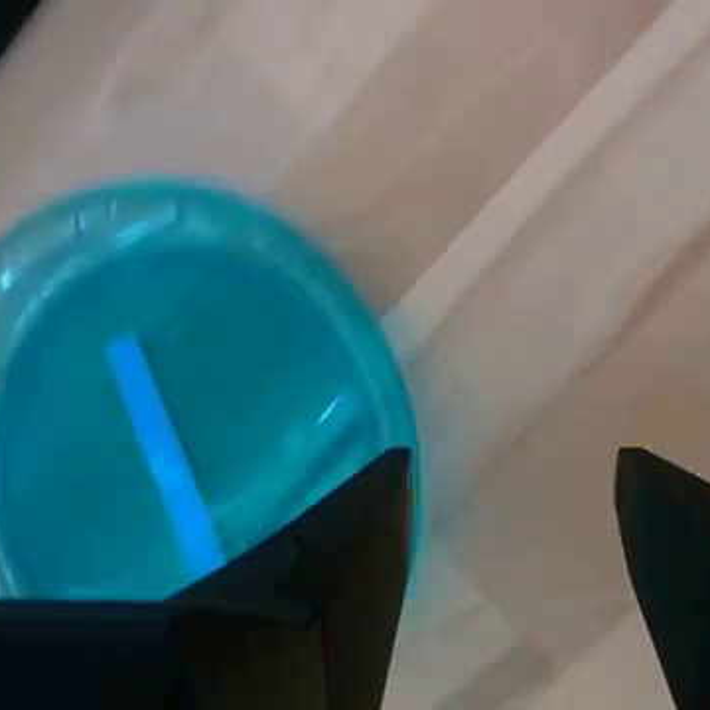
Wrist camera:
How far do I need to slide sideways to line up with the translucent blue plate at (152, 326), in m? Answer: 0.097 to the left
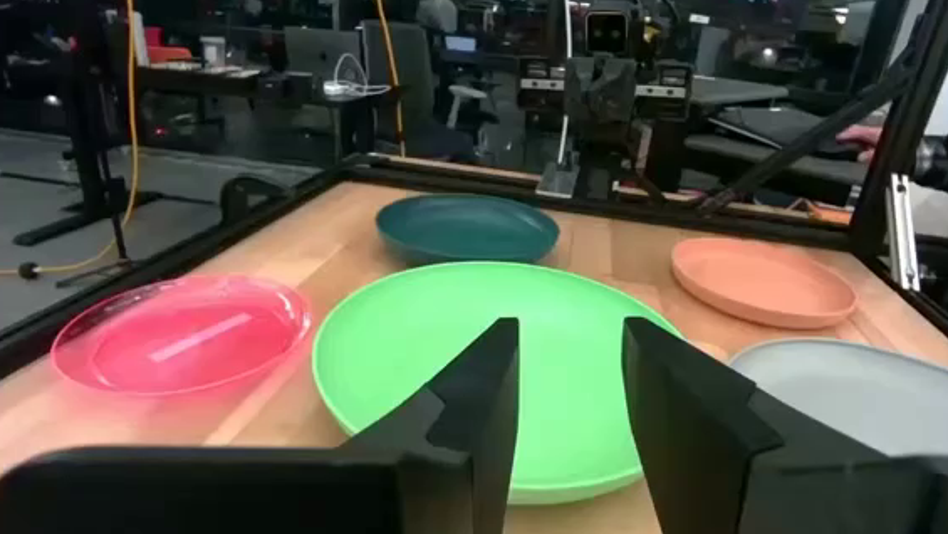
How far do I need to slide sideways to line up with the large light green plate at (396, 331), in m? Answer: 0.101 to the left
